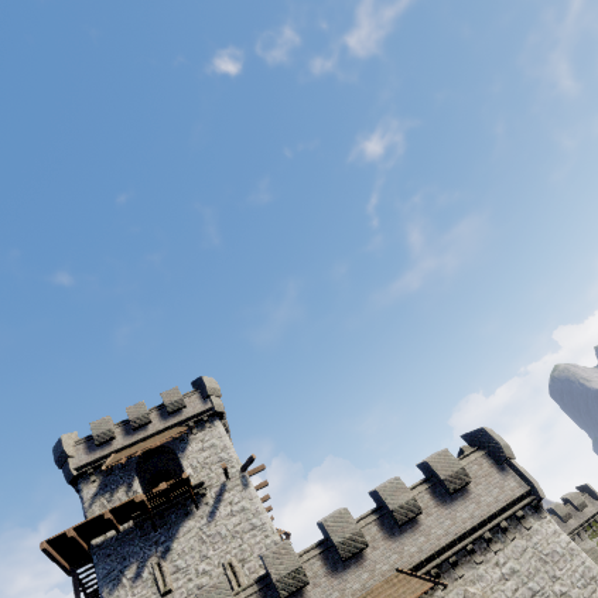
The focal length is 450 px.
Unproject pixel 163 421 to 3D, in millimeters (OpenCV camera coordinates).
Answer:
(-9609, 9242, 30817)

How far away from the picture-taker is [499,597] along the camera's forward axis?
18.4 metres

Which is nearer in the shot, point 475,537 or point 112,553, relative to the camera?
point 475,537

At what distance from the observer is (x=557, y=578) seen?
18910 mm

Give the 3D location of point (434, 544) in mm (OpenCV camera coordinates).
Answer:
(5856, 11161, 19590)

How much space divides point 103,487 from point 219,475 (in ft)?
24.3

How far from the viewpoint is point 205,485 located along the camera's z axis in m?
27.7

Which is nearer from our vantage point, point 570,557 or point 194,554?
point 570,557

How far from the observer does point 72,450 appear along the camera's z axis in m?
29.1

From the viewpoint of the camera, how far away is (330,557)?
63.0 feet

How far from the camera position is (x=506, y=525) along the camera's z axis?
2036 centimetres

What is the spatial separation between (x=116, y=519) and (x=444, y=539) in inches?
712

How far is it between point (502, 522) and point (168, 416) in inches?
842

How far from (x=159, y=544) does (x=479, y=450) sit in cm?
1854

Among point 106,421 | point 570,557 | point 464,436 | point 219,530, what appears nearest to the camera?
point 570,557

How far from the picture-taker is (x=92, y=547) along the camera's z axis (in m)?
25.0

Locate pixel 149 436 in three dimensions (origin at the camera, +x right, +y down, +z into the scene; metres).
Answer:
(-10.34, 9.98, 29.98)

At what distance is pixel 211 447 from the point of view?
29.8 metres

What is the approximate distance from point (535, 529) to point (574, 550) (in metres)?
1.60

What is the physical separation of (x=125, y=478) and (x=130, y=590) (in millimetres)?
6702

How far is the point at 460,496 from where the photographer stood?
2123cm

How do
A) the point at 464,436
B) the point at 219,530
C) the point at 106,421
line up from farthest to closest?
the point at 106,421, the point at 219,530, the point at 464,436

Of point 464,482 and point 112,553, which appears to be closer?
point 464,482
